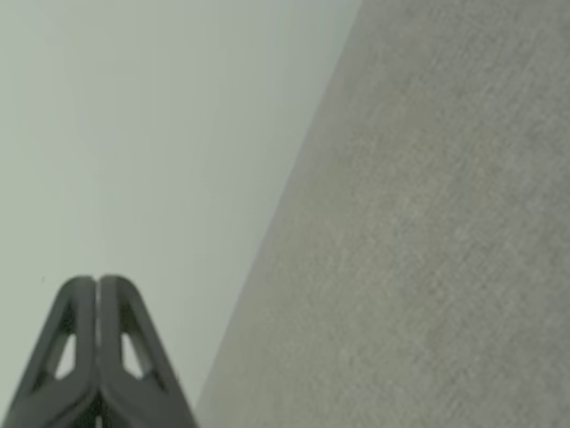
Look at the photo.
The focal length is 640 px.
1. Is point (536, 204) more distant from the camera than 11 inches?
no
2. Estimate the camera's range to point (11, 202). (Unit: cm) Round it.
That's 61 centimeters.
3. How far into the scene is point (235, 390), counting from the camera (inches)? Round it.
The depth is 18 inches.
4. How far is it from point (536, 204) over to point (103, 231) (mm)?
They're about 502 millimeters apart.
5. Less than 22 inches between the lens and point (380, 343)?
yes
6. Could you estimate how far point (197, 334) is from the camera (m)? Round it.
Roughly 0.75 meters from the viewpoint.
